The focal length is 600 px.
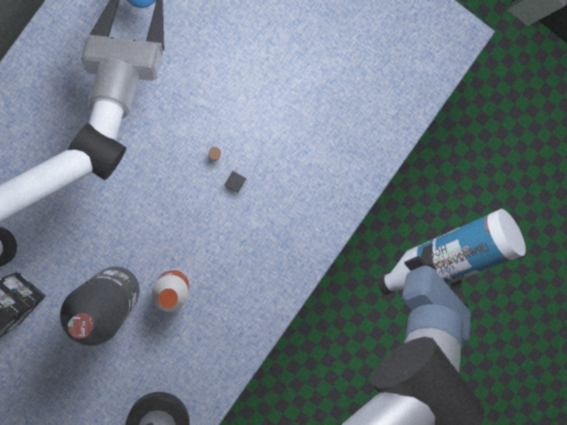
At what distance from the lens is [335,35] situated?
1.13 meters

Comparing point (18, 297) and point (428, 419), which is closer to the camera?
point (428, 419)

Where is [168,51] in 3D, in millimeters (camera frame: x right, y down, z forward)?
(-209, -292, 1089)

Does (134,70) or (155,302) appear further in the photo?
(155,302)

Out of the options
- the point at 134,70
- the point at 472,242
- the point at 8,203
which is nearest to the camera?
the point at 8,203

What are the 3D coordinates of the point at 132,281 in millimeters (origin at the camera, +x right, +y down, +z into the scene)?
(-262, 120, 1042)

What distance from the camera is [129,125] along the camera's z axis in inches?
42.65

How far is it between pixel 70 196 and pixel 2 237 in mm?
134

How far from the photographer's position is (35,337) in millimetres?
1071

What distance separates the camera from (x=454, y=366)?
0.70m

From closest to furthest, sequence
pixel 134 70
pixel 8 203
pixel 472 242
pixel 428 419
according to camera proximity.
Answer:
pixel 428 419 < pixel 8 203 < pixel 472 242 < pixel 134 70

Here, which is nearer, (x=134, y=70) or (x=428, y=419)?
(x=428, y=419)

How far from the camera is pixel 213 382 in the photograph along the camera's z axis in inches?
43.87

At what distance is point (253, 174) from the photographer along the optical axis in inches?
43.87

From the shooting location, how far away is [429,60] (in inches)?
45.35

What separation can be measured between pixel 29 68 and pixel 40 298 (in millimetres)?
407

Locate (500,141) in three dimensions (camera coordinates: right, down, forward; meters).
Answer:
(0.766, -0.252, 2.166)

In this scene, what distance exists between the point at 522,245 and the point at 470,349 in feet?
4.80

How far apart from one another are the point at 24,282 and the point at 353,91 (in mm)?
686

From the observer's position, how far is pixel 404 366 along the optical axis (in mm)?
677

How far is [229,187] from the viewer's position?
108.0 cm

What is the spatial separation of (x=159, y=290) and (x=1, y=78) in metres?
0.48

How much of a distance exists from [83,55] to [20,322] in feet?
1.61
